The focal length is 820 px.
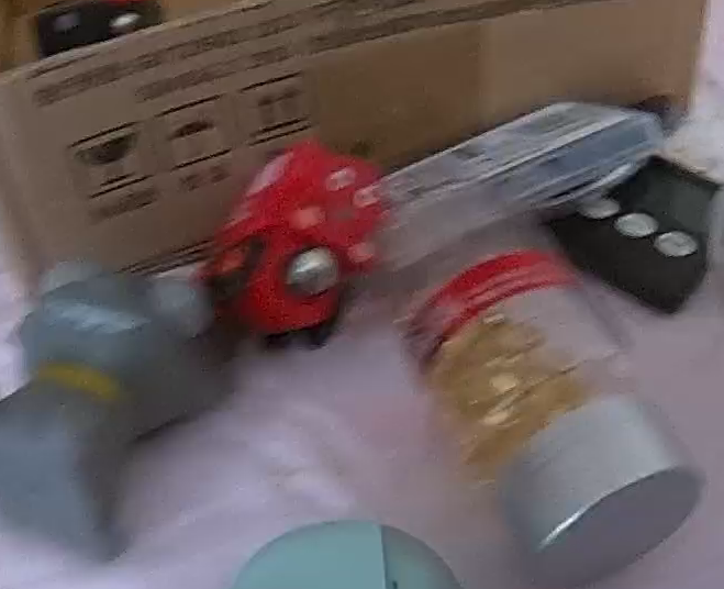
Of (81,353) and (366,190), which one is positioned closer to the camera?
(81,353)

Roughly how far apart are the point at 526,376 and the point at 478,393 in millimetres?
12

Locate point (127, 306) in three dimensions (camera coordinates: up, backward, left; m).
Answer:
(-0.002, -0.182, 0.053)

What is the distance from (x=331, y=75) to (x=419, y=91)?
30 mm

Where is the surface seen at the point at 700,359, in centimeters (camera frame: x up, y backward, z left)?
(-1.5, -21.4, -9.4)

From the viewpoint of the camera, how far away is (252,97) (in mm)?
225

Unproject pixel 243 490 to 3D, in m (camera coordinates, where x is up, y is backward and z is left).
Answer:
(-0.046, -0.188, 0.028)

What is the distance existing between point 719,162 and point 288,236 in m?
0.184

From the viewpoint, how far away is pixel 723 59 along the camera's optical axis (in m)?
0.352

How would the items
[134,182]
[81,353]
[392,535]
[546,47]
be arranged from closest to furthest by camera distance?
[392,535], [81,353], [134,182], [546,47]

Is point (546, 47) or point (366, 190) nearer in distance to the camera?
point (366, 190)

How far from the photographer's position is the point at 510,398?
16.3 cm

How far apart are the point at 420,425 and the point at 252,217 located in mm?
68

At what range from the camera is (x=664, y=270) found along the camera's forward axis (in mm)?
229

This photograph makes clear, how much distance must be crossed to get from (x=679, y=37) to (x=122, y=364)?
221 mm

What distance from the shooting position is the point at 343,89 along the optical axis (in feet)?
0.774

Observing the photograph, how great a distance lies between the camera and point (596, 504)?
0.464ft

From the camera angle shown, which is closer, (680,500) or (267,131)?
(680,500)

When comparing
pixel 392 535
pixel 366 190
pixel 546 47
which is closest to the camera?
pixel 392 535

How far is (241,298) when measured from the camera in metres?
0.192

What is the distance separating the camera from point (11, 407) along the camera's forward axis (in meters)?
0.162

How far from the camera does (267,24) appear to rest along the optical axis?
21.3 centimetres

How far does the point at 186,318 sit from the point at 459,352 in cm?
6.4
